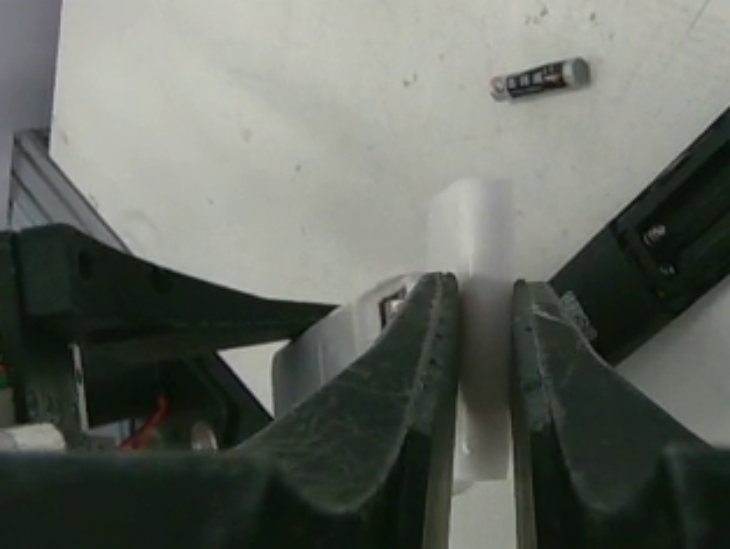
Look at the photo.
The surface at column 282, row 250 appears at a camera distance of 49.9 centimetres.
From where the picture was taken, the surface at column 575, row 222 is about 32.9 centimetres away.
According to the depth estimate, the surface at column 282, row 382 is 31.3 centimetres from the camera.
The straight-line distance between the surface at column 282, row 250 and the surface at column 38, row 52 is 40.4 centimetres.
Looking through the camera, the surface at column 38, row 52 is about 78.8 centimetres away.
